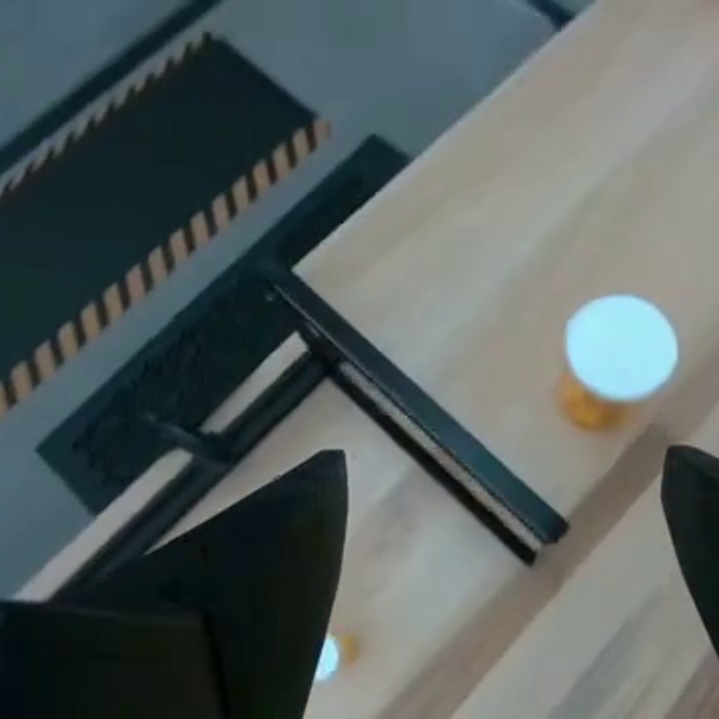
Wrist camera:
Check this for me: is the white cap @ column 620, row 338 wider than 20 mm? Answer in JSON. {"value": true}
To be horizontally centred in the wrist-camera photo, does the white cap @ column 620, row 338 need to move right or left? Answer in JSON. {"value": "left"}
